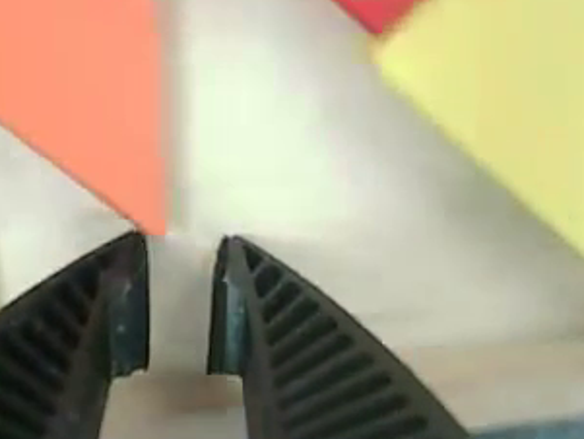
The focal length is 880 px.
Query: Give the 3D distance separating point (328, 303) and the bare tray floor near (274, 129). (in centimetres)
Result: 2.6 cm.
Query: Give the 3D distance separating point (472, 185) and point (530, 424). (in centimetres)
Result: 5.0 cm.
Query: Give the 3D distance separating point (336, 315) and point (451, 129). (in centimetres)
Result: 2.8 cm.
Query: Give the 3D distance separating point (437, 86) and point (324, 131). (in centimetres)
Result: 1.8 cm.
Query: Find the depth of the bare tray floor near (274, 129). (in centimetres)
Result: 12.0 cm.
Query: quick check: point (472, 185) or point (336, 315) closer to cam?
Result: Point (336, 315).
Query: the depth at point (451, 129) (centimetres)?
Result: 11.5 cm.
